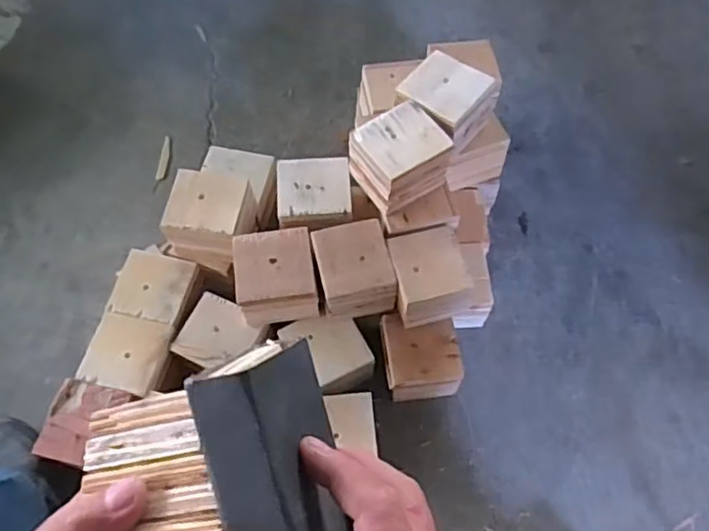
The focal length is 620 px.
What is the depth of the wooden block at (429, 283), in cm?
74.2
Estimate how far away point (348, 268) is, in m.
0.72
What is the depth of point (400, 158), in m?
0.70
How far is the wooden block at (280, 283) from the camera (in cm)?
75.0
